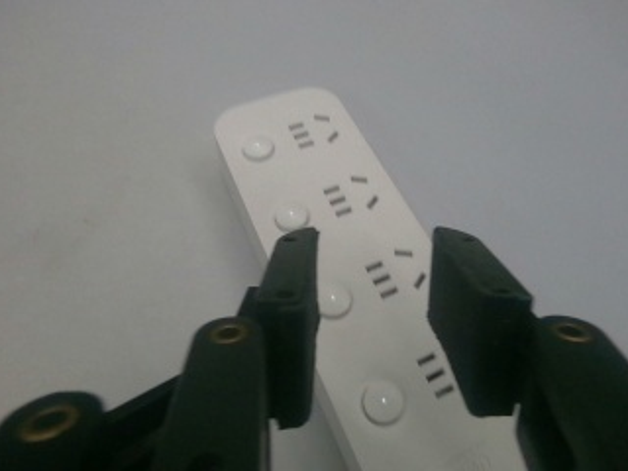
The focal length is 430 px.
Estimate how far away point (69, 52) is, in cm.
27.2
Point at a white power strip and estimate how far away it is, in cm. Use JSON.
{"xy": [307, 175], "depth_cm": 19.6}
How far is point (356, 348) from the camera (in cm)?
15.8
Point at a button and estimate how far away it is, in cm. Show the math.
Position in the image: (383, 397)
Edges: (382, 381), (382, 424)
Apparent size = 424 - 381 = 43 px
Actual size ≈ 1.4 cm
Depth = focal length · actual size / apparent size = 430 · 1.4 / 43 = 14.0 cm
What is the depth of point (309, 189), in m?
0.192
